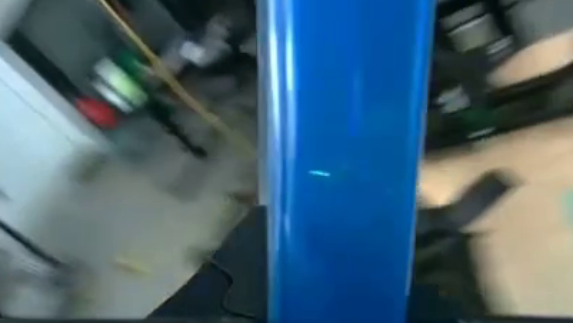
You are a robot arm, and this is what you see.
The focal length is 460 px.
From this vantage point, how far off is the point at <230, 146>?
about 3.40 m
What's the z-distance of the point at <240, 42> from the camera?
about 2.25 m
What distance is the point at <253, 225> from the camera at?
about 0.09 m
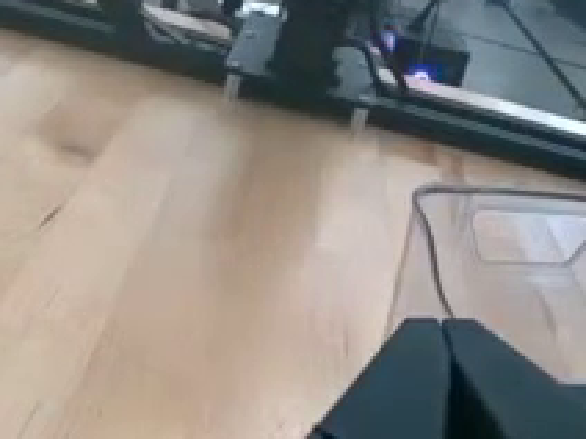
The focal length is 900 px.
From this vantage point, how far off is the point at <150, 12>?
about 0.74 m
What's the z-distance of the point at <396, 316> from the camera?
about 0.47 m
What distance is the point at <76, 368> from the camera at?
about 0.37 m
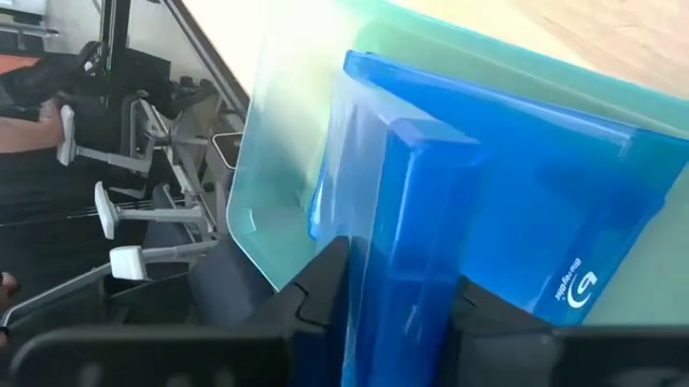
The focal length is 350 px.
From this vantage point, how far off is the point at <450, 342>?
about 0.07 m
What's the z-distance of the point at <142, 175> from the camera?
about 1.74 m
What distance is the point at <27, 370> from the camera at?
about 0.04 m
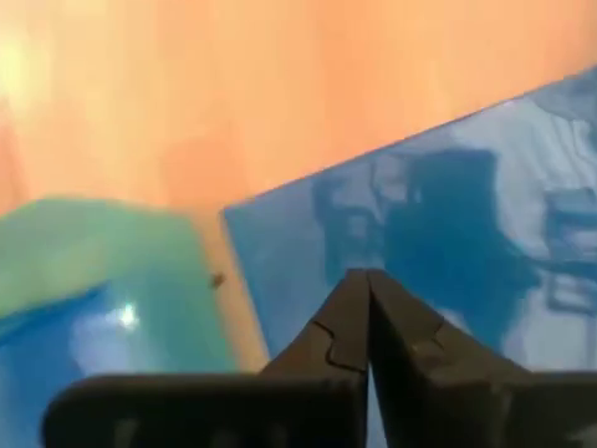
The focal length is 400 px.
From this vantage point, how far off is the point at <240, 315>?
about 0.19 m
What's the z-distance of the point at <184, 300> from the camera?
about 0.20 m
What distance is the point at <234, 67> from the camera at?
about 0.18 m
